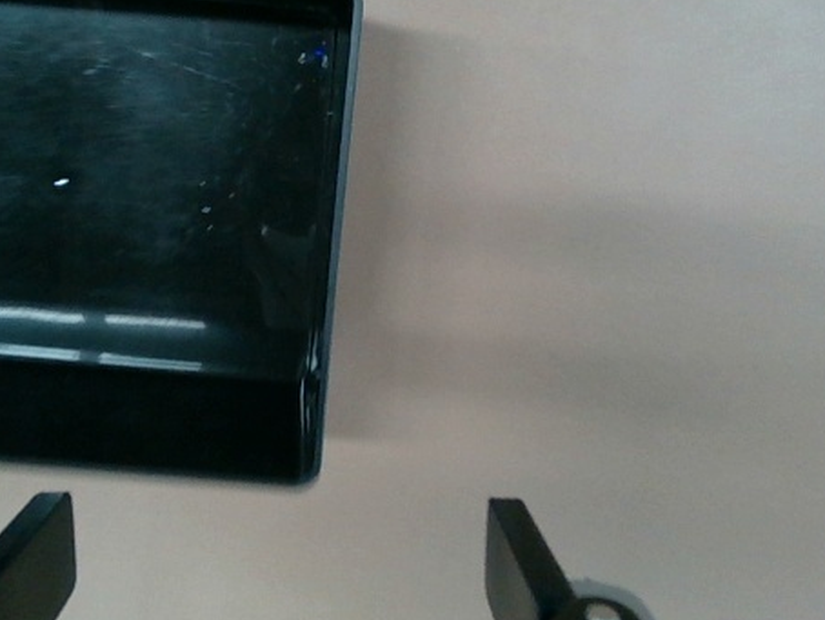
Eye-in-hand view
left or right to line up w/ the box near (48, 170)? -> Left.
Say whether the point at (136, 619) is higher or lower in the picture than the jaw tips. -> Lower.
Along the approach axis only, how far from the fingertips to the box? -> 0.250 m.
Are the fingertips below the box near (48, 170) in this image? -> Yes.
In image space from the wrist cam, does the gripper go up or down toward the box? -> Up.
